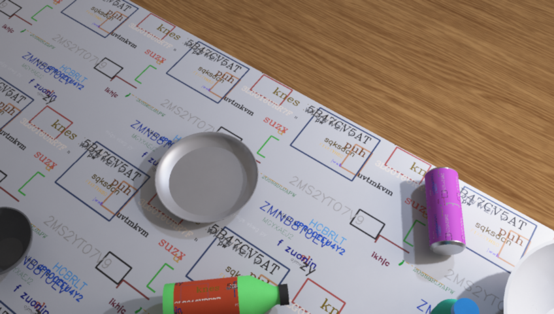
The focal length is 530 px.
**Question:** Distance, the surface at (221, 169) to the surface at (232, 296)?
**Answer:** Approximately 245 millimetres

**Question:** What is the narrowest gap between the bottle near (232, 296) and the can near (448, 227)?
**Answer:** Approximately 229 millimetres

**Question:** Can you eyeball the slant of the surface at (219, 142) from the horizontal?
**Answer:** Approximately 32°

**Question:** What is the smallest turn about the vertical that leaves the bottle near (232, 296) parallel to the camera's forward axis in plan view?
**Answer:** Approximately 84°

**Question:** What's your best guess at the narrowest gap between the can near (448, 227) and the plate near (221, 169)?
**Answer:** Approximately 275 millimetres

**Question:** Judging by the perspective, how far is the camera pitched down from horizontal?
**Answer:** Approximately 59°

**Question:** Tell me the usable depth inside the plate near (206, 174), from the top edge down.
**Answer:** Approximately 18 millimetres

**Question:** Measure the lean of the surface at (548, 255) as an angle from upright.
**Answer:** Approximately 37°

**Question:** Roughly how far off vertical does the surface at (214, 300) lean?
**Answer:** Approximately 77°

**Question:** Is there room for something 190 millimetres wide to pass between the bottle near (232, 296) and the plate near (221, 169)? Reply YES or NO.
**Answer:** NO

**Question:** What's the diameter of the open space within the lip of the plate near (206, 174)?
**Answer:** Approximately 170 millimetres

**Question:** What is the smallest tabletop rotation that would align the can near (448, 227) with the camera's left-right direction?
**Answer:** Approximately 86°

